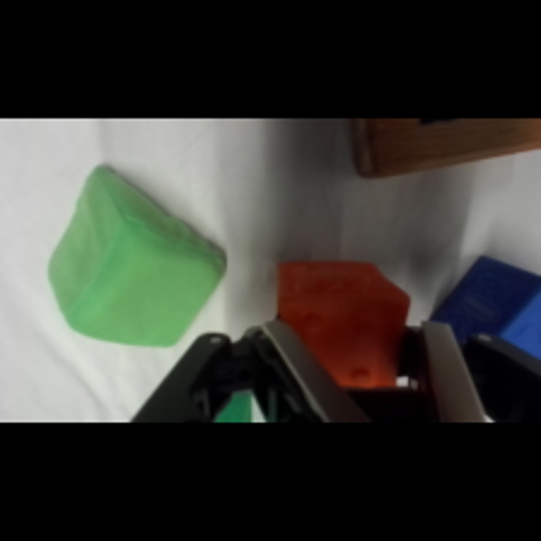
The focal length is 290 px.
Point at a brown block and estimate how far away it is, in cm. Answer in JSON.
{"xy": [385, 148], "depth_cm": 13.8}
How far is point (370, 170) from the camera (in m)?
0.15
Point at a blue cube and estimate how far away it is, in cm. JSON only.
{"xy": [493, 298], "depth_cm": 16.0}
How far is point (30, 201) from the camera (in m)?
0.19
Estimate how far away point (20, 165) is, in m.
0.18
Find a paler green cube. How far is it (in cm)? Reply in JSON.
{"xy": [121, 271], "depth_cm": 15.2}
